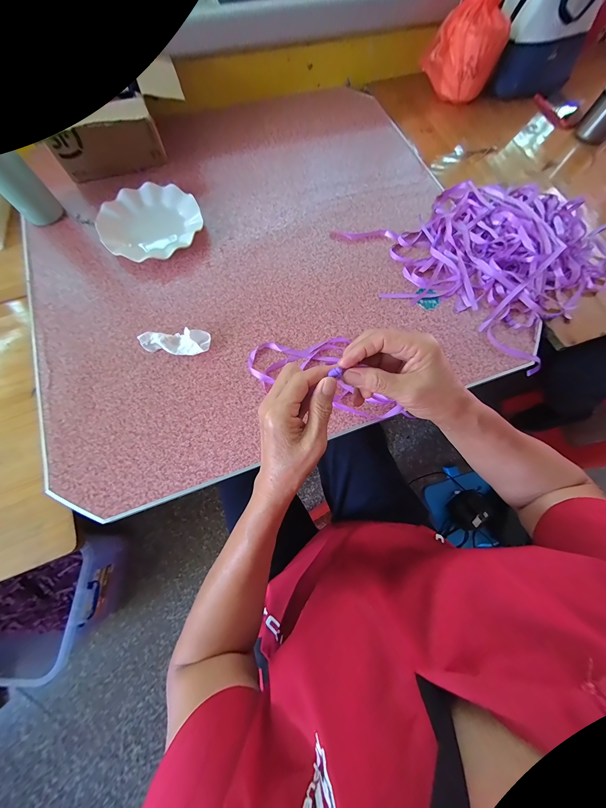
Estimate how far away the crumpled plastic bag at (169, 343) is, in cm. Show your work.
Edges: (138, 340), (211, 340)
Real span: about 12.0 cm
Span in pixels = 211 - 138 = 73 px
Focal length: about 260 px
Distance from the camera = focal length * real span / span in pixels = 260 * 12.0 / 73 = 42.7 cm
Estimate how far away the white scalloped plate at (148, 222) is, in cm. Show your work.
Edges: (94, 222), (203, 222)
Real span: about 20.8 cm
Span in pixels = 203 - 94 = 109 px
Distance from the camera = focal length * real span / span in pixels = 260 * 20.8 / 109 = 49.6 cm
